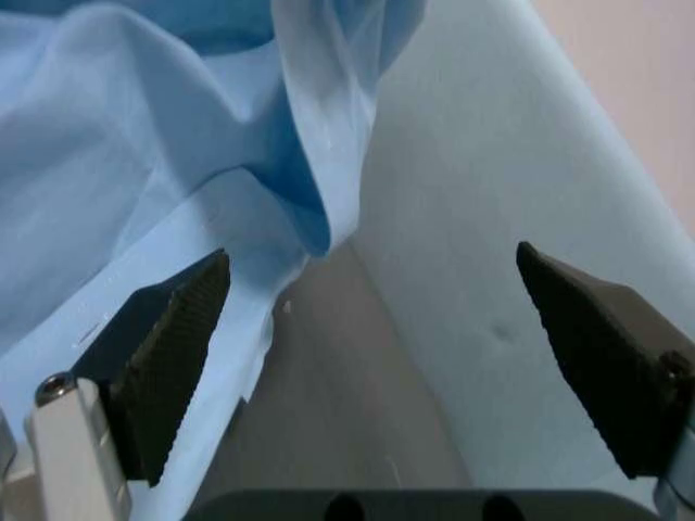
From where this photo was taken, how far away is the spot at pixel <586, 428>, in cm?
Its depth is about 47.4 cm.
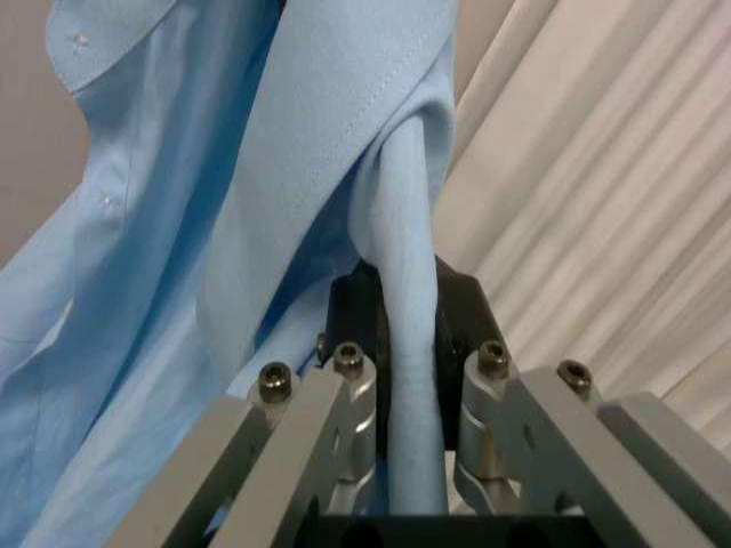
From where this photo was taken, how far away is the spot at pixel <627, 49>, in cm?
Its depth is about 39.2 cm.
